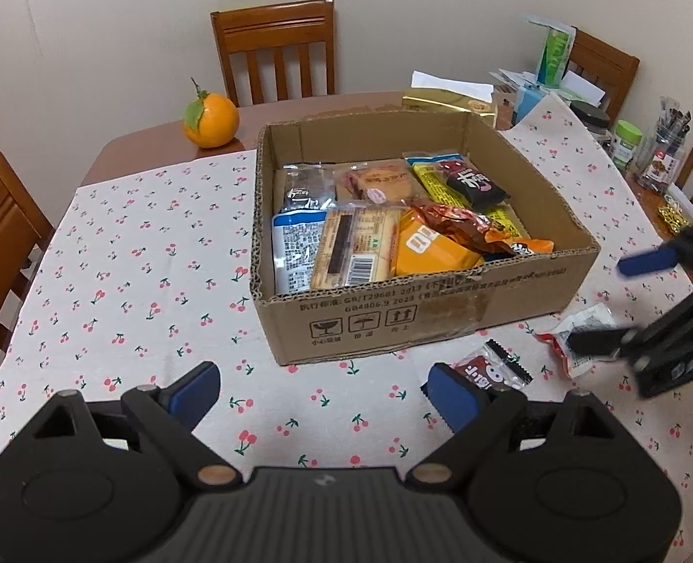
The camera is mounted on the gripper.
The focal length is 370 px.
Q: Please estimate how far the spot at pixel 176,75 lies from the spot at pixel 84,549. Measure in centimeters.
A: That's roughly 133.2 cm.
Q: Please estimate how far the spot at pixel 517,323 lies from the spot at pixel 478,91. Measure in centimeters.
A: That's roughly 37.2 cm.
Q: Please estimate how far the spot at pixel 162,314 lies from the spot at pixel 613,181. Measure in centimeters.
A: That's roughly 57.4 cm.
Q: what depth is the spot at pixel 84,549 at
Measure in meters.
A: Roughly 0.032 m.
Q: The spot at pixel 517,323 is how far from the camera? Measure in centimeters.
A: Its depth is about 28.0 cm.
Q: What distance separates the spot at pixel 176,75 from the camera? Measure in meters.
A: Close to 1.002 m.
